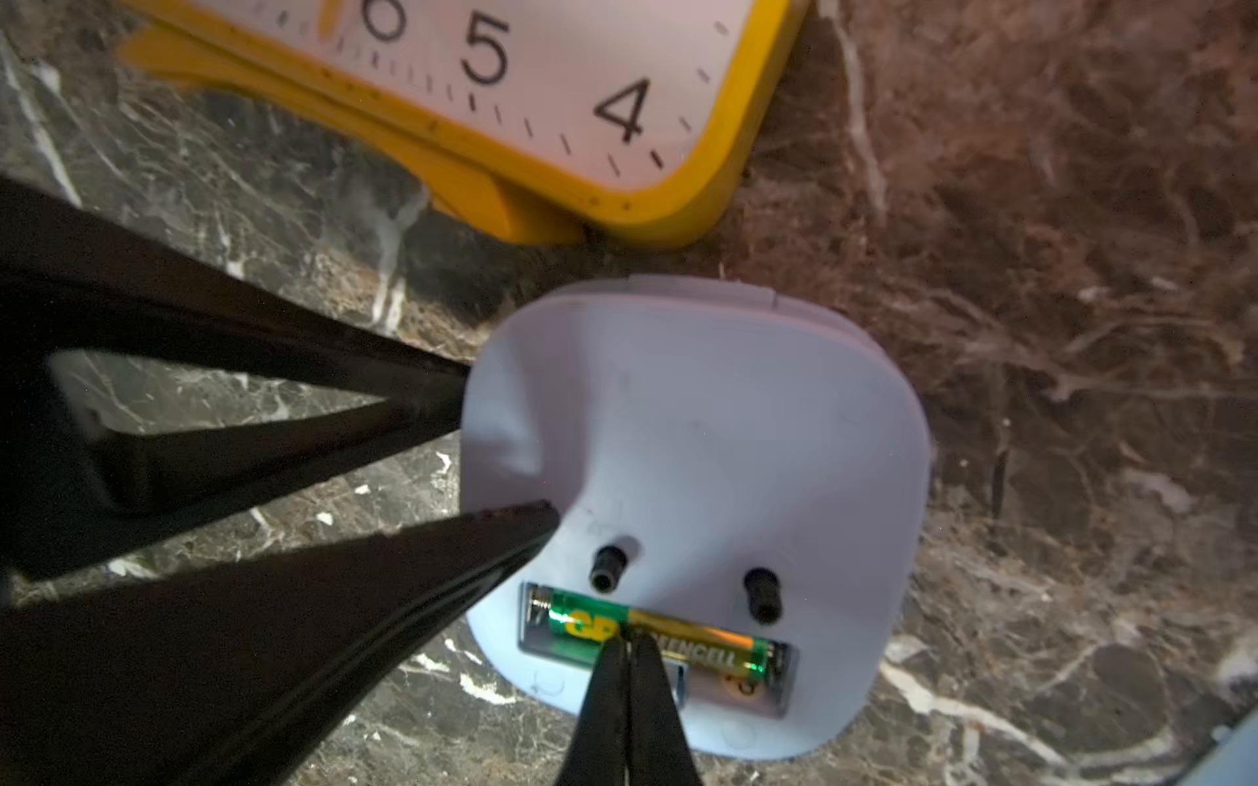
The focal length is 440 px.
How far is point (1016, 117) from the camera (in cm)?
9.2
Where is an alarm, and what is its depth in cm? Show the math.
Location: (713, 443)
Endpoints: (460, 457), (913, 561)
Apparent size = sqrt((913 - 460)^2 + (561 - 457)^2) = 465 px
Real size ≈ 8.7 cm
Distance from the camera = focal length * real size / apparent size = 440 * 8.7 / 465 = 8.2 cm
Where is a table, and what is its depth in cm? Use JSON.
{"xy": [1019, 203], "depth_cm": 9.5}
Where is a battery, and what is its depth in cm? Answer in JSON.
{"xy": [707, 644], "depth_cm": 9.2}
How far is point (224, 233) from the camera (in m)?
0.14
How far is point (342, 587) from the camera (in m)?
0.05
